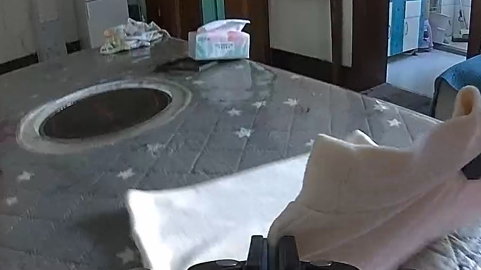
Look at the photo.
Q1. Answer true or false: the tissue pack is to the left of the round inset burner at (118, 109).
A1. false

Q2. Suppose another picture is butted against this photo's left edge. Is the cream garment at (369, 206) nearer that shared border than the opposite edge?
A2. no

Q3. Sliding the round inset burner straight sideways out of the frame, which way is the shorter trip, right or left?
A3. left

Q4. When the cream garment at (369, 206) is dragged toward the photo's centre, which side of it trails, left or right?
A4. right

